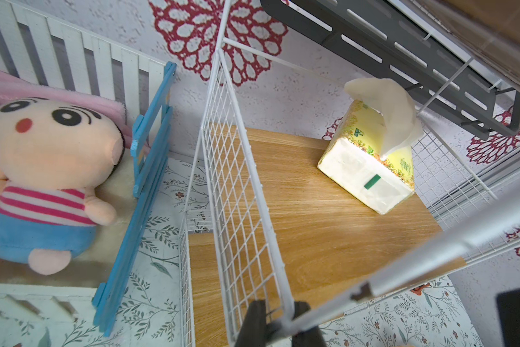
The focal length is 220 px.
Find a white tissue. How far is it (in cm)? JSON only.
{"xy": [380, 94], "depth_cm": 20.4}
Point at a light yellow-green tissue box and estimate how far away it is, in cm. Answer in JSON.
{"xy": [378, 181], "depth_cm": 22.2}
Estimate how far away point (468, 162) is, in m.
0.624
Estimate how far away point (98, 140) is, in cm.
24.0
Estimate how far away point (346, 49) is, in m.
0.282
